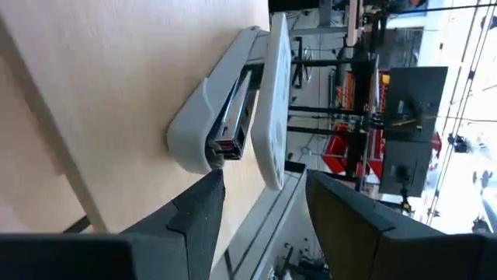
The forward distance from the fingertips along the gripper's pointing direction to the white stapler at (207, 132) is 1.5 cm.
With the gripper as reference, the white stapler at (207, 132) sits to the left.
